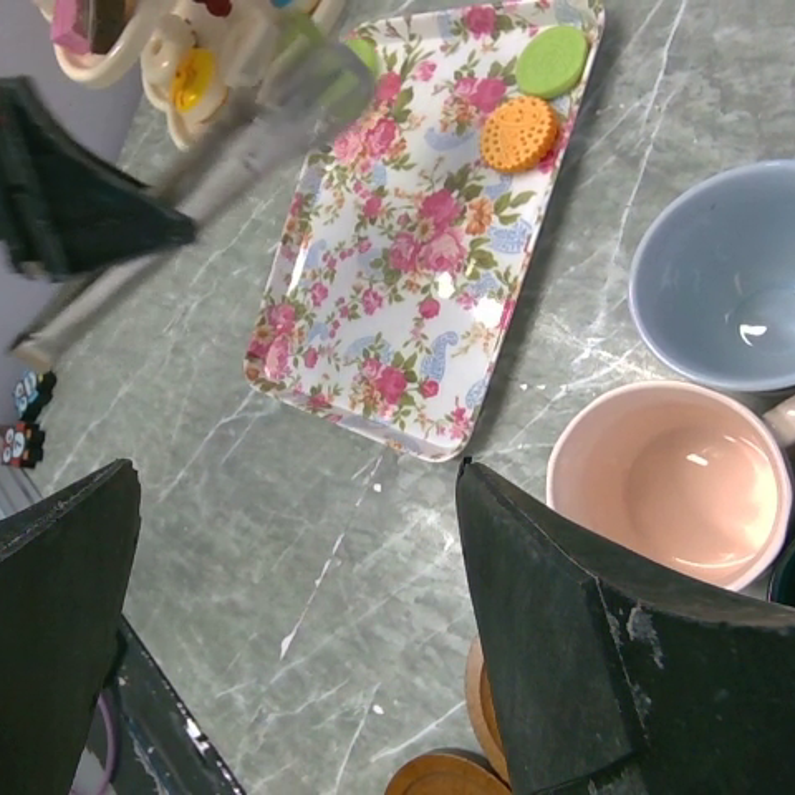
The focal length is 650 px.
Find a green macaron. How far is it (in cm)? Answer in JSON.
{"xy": [549, 70], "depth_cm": 39.6}
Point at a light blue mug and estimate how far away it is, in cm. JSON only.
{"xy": [732, 289], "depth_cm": 28.3}
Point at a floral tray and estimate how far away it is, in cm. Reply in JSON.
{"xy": [395, 282], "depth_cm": 45.8}
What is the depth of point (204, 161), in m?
0.37
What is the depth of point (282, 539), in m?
0.50
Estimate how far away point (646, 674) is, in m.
0.06
